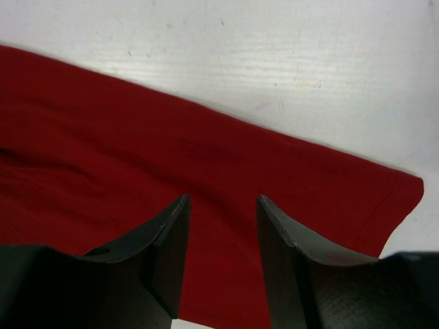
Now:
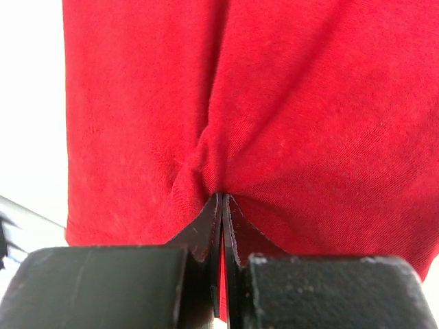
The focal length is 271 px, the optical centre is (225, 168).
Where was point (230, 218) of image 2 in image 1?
on the gripper
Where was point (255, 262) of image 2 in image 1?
on the gripper
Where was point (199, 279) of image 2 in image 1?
on the gripper
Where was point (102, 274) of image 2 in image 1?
on the gripper
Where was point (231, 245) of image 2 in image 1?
on the gripper
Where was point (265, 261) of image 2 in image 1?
on the gripper
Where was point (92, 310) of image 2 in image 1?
on the gripper
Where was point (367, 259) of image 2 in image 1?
on the gripper
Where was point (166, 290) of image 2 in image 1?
on the gripper
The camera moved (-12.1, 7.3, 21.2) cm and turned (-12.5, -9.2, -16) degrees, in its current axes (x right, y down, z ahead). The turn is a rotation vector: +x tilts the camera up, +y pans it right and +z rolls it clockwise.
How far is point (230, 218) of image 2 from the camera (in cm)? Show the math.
Match in image 1: it moves with the camera, so can't triangulate
Depth by eye: about 10.5 cm
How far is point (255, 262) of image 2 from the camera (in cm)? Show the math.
Match in image 1: it moves with the camera, so can't triangulate
Depth by eye: about 3.3 cm
